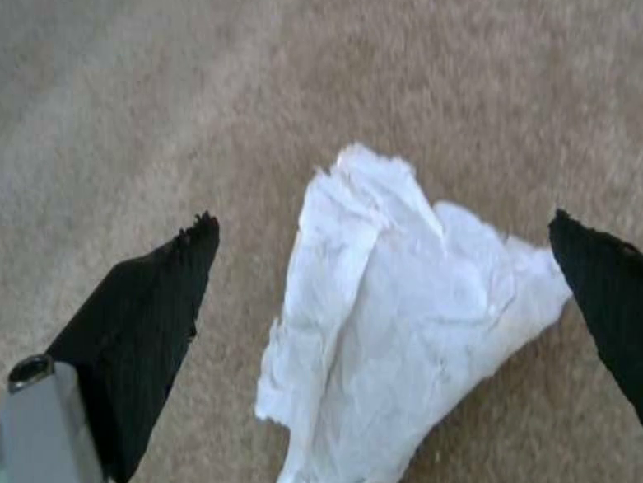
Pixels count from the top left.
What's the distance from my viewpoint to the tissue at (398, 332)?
Roughly 143 mm from the viewpoint.
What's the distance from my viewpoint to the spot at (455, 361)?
Roughly 139 mm from the viewpoint.
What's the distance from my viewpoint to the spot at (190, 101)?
Roughly 243 mm from the viewpoint.
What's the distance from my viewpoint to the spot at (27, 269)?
Roughly 233 mm from the viewpoint.
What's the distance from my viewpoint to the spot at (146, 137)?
Roughly 242 mm from the viewpoint.
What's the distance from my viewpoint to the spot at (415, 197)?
Roughly 163 mm from the viewpoint.
